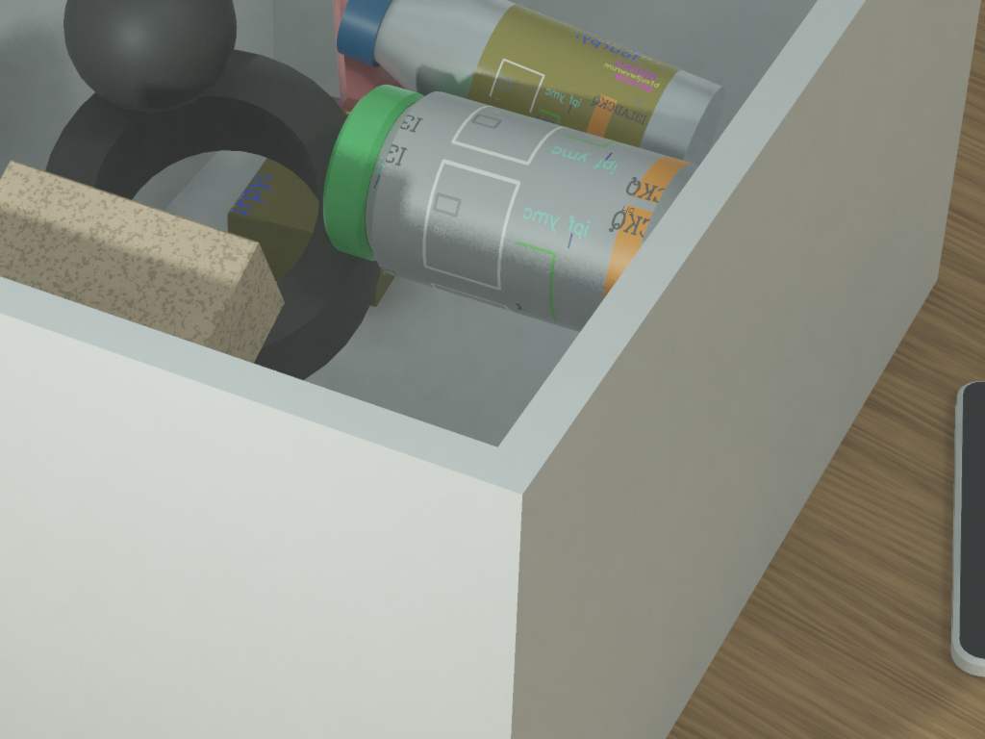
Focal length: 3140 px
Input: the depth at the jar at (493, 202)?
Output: Around 38.3 inches.
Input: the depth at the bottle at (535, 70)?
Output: Around 40.5 inches.
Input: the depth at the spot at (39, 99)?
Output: Around 44.0 inches.
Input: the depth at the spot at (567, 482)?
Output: Around 33.1 inches.
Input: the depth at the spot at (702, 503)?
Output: Around 38.9 inches.
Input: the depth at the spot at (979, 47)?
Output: Around 53.0 inches.
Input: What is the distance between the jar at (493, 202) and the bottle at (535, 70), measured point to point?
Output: Around 2.8 inches.
